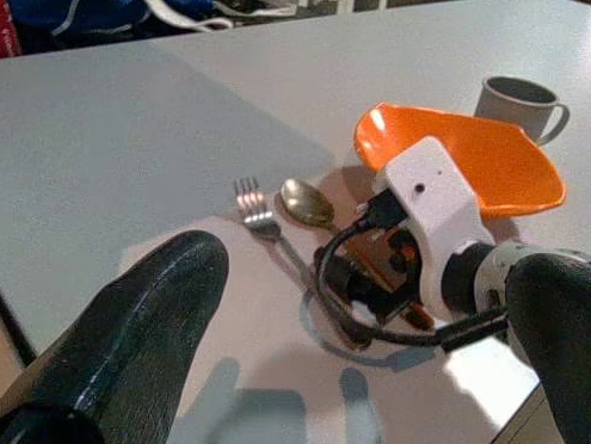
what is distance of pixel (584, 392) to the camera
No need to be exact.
Around 7 centimetres.
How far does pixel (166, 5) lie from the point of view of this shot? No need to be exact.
83 centimetres, roughly.
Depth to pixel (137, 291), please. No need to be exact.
8 centimetres from the camera.
